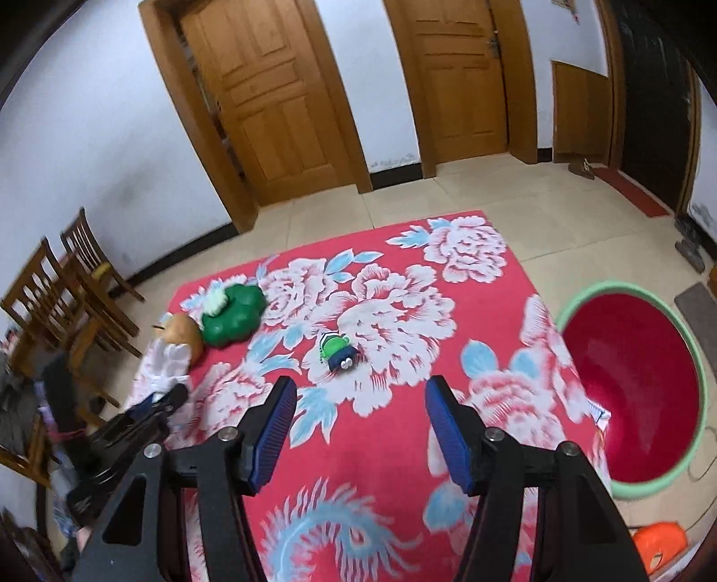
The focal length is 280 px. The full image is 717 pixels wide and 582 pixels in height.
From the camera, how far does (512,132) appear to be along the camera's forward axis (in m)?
1.59

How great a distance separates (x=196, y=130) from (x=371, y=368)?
179.2cm

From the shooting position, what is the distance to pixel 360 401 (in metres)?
0.22

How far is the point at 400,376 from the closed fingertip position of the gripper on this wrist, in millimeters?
108

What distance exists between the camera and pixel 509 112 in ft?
4.89

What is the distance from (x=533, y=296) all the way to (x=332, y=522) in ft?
0.91

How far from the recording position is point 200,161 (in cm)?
134.2

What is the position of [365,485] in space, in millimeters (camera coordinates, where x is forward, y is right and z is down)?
(174, 5, 130)

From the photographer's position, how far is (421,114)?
1.35 metres

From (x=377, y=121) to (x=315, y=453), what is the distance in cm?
172.1

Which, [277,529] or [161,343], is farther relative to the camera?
[161,343]

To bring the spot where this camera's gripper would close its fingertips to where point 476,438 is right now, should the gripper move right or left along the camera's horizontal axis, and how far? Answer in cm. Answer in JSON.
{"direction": "right", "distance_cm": 3.5}

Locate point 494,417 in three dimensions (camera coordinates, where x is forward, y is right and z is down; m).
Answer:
(0.183, 0.104, 0.082)

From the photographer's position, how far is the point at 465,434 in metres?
0.08

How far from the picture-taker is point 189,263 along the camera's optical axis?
1.77 meters

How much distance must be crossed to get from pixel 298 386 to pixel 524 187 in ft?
5.93

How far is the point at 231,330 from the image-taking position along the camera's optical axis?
0.29 m

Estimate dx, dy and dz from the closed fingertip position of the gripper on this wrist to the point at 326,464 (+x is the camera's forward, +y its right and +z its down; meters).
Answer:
(0.063, -0.028, 0.085)

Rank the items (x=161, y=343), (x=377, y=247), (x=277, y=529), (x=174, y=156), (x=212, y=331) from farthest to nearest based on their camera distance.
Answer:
(x=174, y=156)
(x=377, y=247)
(x=212, y=331)
(x=161, y=343)
(x=277, y=529)

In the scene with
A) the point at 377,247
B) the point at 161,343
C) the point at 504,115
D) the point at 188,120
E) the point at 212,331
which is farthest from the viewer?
the point at 504,115

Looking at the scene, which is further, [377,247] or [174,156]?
[174,156]

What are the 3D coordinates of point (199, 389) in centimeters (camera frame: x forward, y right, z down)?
(27.2, -18.6, 9.1)

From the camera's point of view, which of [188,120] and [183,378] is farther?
[188,120]

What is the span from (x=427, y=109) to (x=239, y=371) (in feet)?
5.81

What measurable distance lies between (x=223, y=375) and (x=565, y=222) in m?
1.59

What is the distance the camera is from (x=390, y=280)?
310 mm

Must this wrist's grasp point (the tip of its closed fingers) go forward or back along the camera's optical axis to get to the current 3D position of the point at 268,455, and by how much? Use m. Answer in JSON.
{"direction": "back", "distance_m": 0.053}
